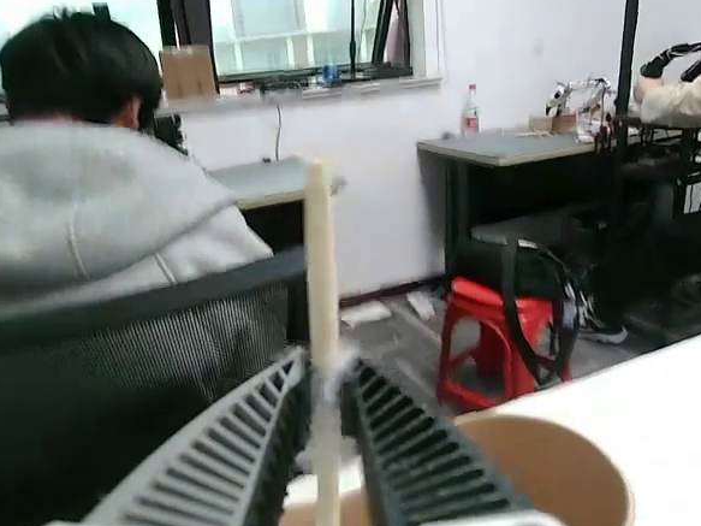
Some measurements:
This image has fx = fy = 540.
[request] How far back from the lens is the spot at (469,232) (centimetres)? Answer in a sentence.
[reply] The spot at (469,232) sits 225 centimetres from the camera.
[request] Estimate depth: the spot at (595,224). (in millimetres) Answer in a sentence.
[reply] The camera is separated from the spot at (595,224) by 2180 millimetres.
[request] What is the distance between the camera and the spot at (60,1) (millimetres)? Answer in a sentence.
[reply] From where the picture was taken, the spot at (60,1) is about 1881 millimetres away.
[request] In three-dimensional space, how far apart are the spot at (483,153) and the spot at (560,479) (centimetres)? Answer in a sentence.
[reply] The distance of the spot at (483,153) from the spot at (560,479) is about 195 centimetres.
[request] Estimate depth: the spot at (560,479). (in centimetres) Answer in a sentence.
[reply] The spot at (560,479) is at a depth of 21 centimetres.
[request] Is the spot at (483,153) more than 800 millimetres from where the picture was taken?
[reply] yes
